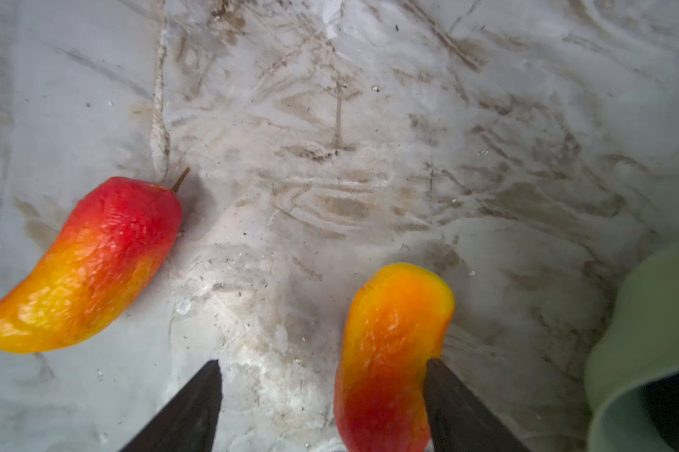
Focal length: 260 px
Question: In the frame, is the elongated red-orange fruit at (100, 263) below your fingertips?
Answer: no

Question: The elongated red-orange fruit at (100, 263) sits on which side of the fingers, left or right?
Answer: left

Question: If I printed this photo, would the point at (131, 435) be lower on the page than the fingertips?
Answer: yes

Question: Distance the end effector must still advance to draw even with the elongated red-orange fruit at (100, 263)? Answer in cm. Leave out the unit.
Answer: 2.6

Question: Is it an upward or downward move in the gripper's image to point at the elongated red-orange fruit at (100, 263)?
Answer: up

